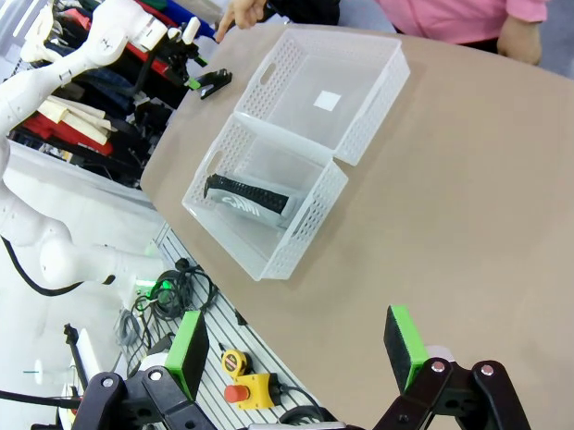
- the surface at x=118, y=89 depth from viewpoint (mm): 1622
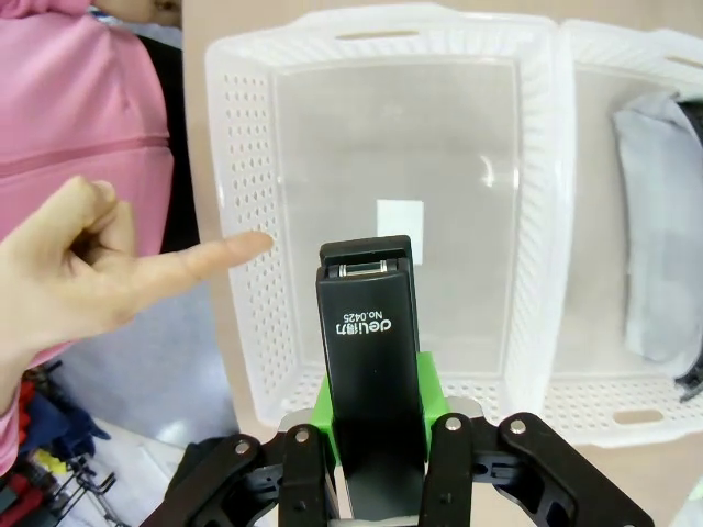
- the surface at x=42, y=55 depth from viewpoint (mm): 237
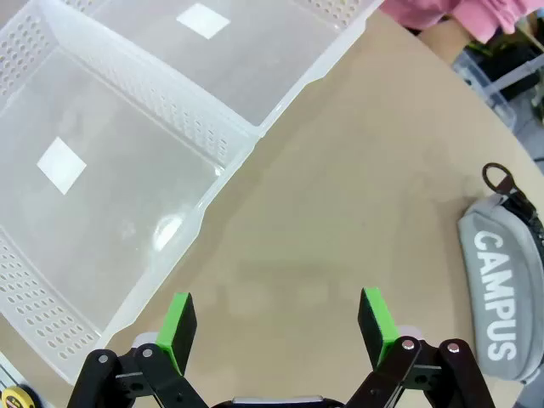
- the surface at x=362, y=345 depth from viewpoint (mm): 263
